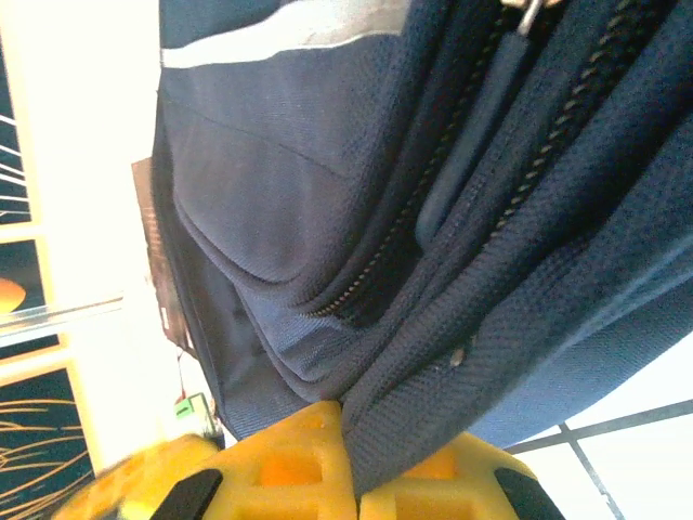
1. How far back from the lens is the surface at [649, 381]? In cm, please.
13.0 centimetres or so.
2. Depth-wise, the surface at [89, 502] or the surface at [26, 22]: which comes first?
The surface at [89, 502] is the nearer one.
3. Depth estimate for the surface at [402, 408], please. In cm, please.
6.5 centimetres from the camera.
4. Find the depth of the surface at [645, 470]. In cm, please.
13.6 centimetres from the camera.
